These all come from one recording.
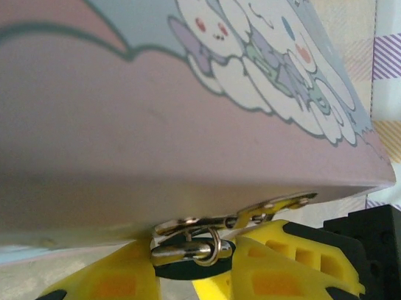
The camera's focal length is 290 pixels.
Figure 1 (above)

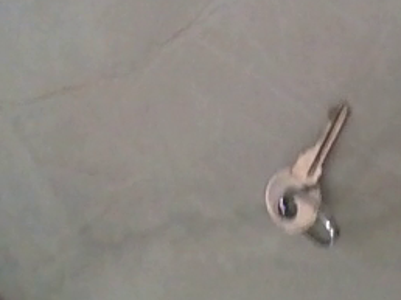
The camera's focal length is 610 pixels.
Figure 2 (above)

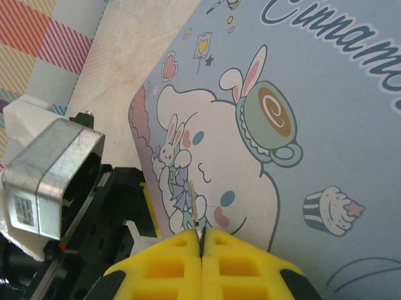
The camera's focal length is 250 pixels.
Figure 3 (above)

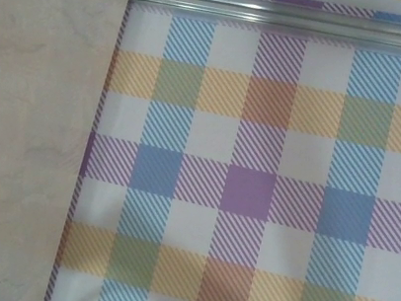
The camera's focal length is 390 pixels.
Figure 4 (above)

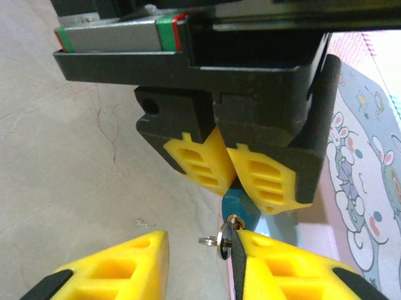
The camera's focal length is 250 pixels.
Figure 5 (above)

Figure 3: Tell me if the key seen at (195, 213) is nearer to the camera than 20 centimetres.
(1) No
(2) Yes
(2)
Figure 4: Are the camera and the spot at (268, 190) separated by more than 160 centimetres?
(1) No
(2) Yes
(1)
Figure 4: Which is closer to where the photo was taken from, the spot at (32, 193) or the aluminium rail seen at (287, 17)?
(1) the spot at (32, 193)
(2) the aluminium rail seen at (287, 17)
(1)
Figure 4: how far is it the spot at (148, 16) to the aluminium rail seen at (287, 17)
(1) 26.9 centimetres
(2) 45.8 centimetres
(1)
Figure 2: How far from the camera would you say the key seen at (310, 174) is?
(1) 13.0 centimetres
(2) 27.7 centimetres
(1)
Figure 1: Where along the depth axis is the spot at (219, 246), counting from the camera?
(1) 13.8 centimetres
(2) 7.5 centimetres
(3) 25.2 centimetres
(2)
